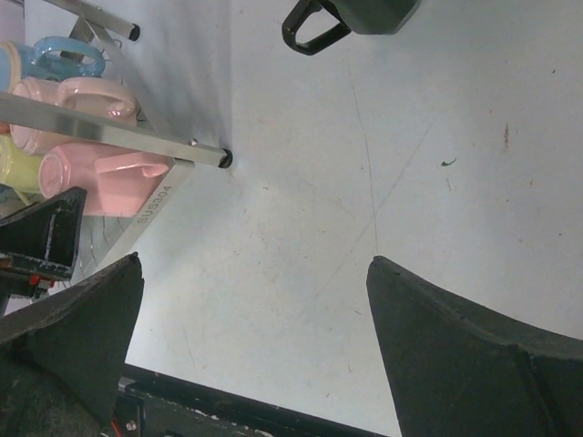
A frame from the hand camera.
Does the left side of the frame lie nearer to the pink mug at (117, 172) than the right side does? Yes.
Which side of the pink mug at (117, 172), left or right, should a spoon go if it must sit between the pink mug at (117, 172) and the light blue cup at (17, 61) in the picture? Left.
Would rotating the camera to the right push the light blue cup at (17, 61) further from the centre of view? Yes.
